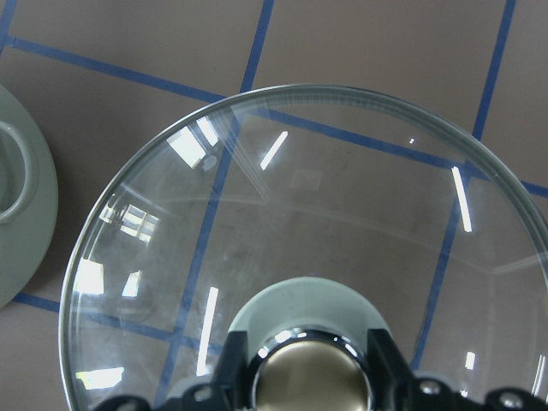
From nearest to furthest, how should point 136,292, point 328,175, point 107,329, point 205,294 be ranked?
point 107,329
point 136,292
point 205,294
point 328,175

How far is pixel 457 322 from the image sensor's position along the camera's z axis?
0.387 meters

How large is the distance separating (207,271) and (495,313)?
0.271m

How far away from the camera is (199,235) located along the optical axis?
1.152ft

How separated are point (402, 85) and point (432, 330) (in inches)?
9.76

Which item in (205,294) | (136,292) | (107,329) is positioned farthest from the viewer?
(205,294)

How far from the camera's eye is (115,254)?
8.91 inches

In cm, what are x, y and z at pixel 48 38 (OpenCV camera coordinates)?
(-22.4, -15.9, 38.1)

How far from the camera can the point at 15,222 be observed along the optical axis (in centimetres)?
30.1

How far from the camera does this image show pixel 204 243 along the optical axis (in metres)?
0.355

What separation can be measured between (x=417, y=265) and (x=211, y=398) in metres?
0.326

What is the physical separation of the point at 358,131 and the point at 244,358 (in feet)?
0.942

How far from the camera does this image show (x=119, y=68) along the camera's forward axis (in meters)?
0.384

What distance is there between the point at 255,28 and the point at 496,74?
246 mm

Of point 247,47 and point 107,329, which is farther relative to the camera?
point 247,47

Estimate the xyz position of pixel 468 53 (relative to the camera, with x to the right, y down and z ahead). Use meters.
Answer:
(0.191, -0.150, 0.397)

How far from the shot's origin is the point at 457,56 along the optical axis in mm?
396

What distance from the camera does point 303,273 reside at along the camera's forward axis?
362 mm

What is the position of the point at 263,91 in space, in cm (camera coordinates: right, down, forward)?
(-0.9, -6.1, 21.5)

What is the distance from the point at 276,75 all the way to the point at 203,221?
0.161 metres

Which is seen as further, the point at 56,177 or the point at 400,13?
the point at 400,13

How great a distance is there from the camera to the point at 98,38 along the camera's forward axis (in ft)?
1.257
